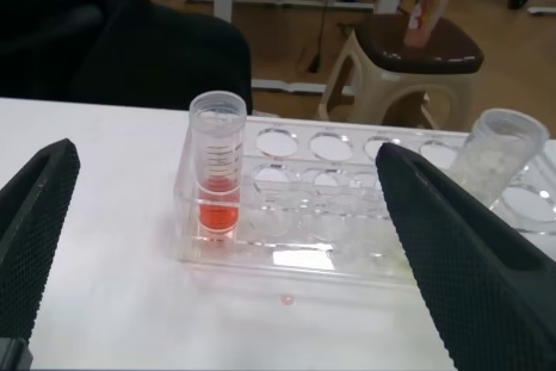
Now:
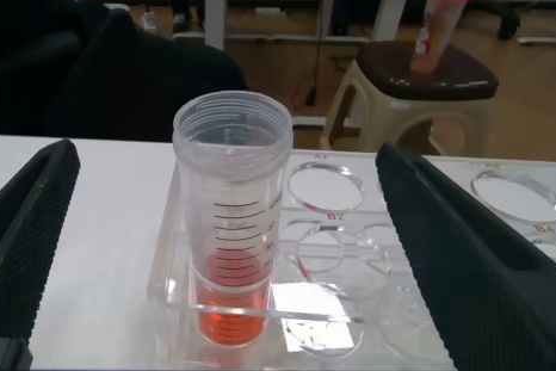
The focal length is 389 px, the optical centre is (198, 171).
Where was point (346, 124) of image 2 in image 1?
[344, 92]
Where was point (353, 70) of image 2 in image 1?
[351, 42]
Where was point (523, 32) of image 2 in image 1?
[534, 2]
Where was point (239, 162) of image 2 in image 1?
[221, 125]
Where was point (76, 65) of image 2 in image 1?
[100, 37]
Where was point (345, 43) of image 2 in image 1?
[353, 9]
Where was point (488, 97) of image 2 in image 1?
[472, 72]
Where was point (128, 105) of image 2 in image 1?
[143, 73]
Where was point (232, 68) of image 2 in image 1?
[238, 42]
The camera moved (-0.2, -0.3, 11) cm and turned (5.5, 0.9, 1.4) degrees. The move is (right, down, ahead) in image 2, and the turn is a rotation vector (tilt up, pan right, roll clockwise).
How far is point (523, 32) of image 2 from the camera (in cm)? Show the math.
Match in image 1: (534, 2)
Lens distortion: small
Corrected for the turn = (534, 2) rotated by (-5.5, -0.9, -1.4) degrees = (508, 39)
Parallax in x = 508 - 523 = -15 px
Pixels from centre = 508 - 198 = 310 px
Depth = (focal length * move right - pixels from centre * move ahead) / parallax = (389 * (-0.2) - 310 * 11) / (-15) = (-77.8 - 3410) / (-15) = -3487.8 / (-15) = 232.5 cm
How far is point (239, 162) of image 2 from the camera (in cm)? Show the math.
Match in image 1: (221, 125)
Lens distortion: small
Corrected for the turn = (221, 125) rotated by (-5.5, -0.9, -1.4) degrees = (214, 162)
Parallax in x = 214 - 239 = -25 px
Pixels from centre = 214 - 198 = 16 px
Depth = (focal length * move right - pixels from centre * move ahead) / parallax = (389 * (-0.2) - 16 * 11) / (-25) = (-77.8 - 176) / (-25) = -253.8 / (-25) = 10.2 cm
